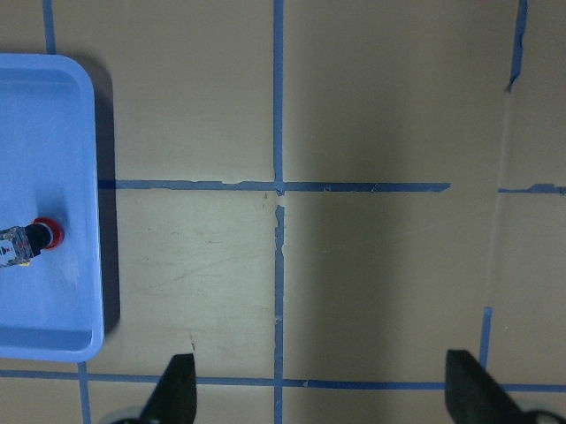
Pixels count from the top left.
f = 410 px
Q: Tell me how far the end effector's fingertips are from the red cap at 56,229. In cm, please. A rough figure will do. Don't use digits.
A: Forty-one centimetres.
